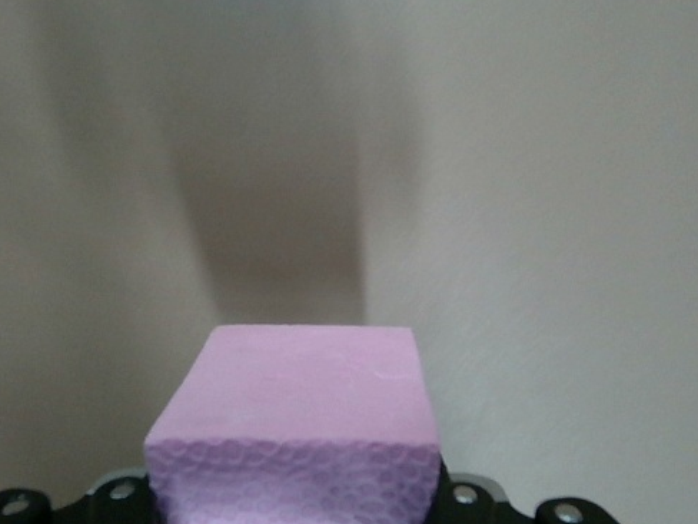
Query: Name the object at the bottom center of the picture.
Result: a pinkish-purple foam block
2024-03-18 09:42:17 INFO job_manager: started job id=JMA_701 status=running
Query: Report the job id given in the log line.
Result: The job id in the log line is JMA_701.
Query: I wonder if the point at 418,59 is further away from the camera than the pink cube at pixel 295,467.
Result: Yes
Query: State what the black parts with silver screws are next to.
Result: The black parts with silver screws are next to the pinkish-purple block.
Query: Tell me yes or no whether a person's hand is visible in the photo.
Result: No, there isn't one.
